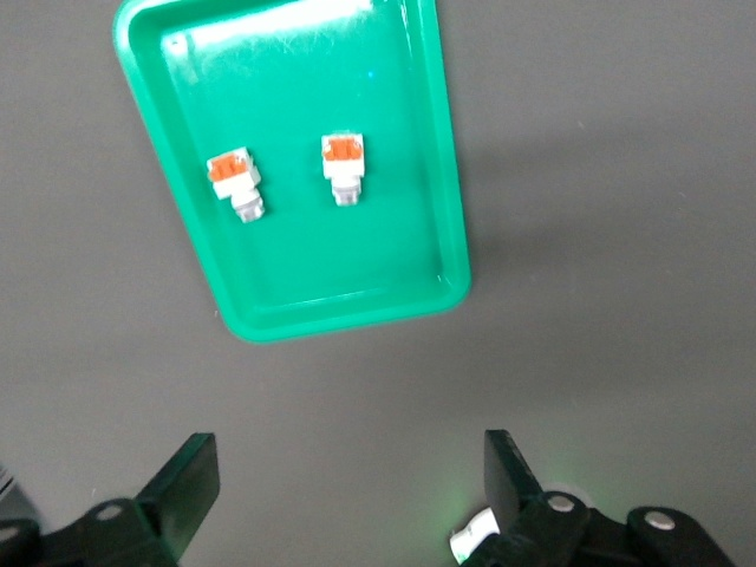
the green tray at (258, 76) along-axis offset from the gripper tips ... 26.3 centimetres
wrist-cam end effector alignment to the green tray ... left: 10.0 centimetres, then up: 23.0 centimetres
